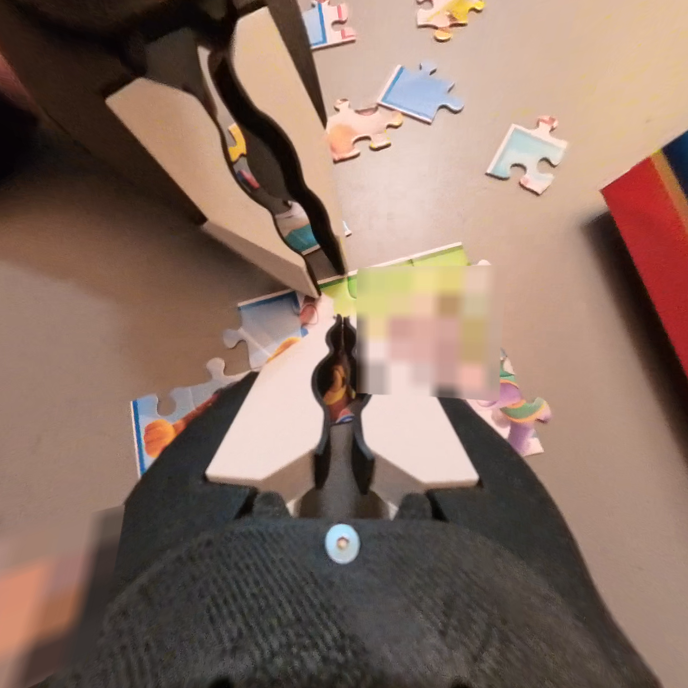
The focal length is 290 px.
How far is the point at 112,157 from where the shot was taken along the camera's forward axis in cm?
9.1

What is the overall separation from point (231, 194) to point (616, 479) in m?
0.211

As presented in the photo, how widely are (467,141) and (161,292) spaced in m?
0.203

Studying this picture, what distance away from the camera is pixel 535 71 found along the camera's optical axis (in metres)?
0.181

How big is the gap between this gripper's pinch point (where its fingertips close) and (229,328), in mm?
65

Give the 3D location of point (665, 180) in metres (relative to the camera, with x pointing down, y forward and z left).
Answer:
(-0.071, 0.125, -0.139)

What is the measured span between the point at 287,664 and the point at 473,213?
0.192 metres

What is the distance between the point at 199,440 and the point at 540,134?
0.773 feet

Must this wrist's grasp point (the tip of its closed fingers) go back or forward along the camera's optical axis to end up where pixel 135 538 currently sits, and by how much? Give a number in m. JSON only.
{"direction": "back", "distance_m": 0.099}

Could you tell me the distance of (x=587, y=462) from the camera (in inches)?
5.43

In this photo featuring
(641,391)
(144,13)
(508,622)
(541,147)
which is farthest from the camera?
(541,147)

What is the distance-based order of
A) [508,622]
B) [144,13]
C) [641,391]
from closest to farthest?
1. [508,622]
2. [144,13]
3. [641,391]

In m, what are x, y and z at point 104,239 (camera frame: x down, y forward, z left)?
(-0.064, 0.177, 0.147)

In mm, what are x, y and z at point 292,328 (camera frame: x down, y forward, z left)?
(-9, 159, 29)

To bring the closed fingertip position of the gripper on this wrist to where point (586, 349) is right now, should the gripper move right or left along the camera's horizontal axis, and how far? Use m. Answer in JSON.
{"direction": "right", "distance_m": 0.124}

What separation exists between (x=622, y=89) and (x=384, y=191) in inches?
6.20

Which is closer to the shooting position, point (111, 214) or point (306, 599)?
point (306, 599)

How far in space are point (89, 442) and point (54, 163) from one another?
18.3 centimetres

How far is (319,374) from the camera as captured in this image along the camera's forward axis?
0.322ft

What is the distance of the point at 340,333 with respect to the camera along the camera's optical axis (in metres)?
0.125

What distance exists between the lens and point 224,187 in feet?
0.358

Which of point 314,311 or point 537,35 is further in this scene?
point 537,35

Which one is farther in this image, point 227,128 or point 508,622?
point 227,128

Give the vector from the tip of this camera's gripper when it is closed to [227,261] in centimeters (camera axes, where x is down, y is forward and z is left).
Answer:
(-3.4, 1.6, 6.8)

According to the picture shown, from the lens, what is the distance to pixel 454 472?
0.215 feet

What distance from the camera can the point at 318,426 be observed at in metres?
0.076

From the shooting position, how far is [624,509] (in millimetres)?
133
